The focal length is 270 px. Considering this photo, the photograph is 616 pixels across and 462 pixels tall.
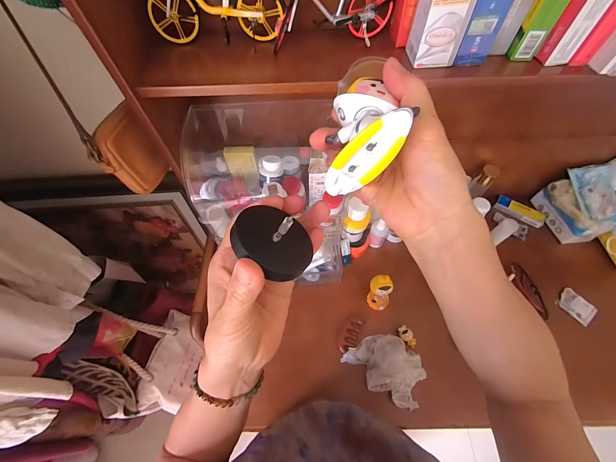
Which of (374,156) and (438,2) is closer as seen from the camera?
(374,156)

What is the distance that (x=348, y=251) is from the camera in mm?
692

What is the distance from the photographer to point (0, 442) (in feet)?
1.24

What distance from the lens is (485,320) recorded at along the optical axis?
220 mm

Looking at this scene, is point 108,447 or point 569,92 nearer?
point 569,92

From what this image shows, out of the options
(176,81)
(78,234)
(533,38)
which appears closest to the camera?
(533,38)

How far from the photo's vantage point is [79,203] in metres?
0.76

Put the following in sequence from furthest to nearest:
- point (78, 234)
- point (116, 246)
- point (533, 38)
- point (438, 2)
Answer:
point (116, 246)
point (78, 234)
point (533, 38)
point (438, 2)

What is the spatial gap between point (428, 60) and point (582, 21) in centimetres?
17.4

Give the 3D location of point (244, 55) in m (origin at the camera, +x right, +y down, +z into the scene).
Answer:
(-0.101, -0.280, 0.425)

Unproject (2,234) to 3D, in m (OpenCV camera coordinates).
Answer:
(-0.371, 0.004, 0.323)

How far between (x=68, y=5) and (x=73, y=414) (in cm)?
79.5

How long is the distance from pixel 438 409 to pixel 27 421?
2.287 ft

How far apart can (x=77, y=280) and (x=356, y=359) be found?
0.54 m

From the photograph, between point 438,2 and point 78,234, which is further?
point 78,234

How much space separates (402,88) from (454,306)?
0.579 ft

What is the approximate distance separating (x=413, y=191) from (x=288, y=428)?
381 millimetres

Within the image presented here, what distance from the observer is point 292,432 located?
374mm

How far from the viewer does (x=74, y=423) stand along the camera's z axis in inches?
24.51

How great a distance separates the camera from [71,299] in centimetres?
39.8

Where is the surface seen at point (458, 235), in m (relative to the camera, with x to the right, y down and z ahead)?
(0.105, 0.003, 0.186)

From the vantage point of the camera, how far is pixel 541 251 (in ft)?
2.36

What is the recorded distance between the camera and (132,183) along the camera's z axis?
0.45 m
